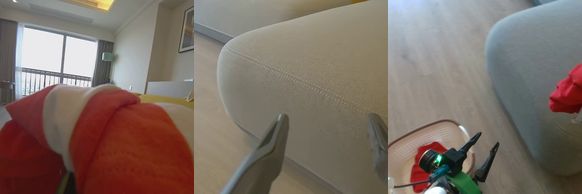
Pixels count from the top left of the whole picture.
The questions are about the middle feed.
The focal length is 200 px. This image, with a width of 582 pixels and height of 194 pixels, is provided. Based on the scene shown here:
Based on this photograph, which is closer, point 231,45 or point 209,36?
point 231,45

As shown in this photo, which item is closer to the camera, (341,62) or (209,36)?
(341,62)

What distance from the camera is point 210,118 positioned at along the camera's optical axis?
835 millimetres

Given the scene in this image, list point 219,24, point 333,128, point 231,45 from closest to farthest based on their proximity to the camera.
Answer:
1. point 333,128
2. point 231,45
3. point 219,24

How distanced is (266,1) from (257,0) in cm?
5.2

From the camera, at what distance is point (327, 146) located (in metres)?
0.414

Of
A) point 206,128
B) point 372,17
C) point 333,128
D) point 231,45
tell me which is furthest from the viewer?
point 206,128

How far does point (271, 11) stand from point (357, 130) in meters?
0.742

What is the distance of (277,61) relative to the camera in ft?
1.539

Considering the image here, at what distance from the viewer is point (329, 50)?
0.466 metres

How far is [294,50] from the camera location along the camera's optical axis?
1.588 ft

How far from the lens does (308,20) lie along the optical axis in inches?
24.60

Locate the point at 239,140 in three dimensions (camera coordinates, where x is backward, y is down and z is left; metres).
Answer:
(-0.746, 0.149, 0.172)

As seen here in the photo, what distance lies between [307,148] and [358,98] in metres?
0.174

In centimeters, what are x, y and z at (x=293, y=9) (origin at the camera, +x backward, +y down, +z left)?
(-86.4, -37.1, -0.8)

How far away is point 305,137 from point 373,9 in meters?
0.628

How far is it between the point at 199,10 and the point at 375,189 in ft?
4.213

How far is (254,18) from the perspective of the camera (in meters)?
0.996

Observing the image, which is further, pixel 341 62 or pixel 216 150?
pixel 216 150

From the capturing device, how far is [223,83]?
59.1 cm

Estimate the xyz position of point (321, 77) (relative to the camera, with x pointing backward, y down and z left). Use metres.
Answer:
(-0.410, -0.039, -0.062)

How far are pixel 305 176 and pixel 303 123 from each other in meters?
0.265

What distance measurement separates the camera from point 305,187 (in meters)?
0.592
